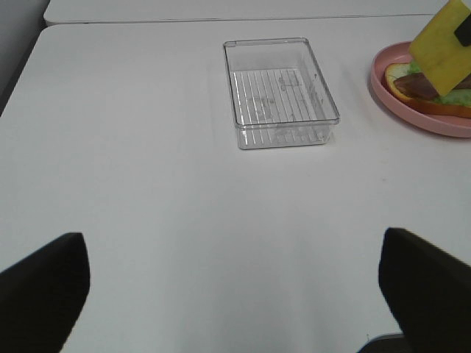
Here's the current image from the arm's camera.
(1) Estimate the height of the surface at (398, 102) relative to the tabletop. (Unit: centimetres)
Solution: 3
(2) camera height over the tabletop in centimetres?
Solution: 36
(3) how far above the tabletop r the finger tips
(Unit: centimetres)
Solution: 25
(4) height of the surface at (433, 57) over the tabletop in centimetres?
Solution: 8
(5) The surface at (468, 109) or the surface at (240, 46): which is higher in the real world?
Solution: surface at (240, 46)
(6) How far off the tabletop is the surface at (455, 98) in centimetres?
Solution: 3
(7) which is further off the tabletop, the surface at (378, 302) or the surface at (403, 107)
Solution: surface at (403, 107)
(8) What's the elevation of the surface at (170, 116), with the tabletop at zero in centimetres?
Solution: 0
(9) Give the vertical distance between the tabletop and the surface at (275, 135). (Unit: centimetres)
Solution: 2
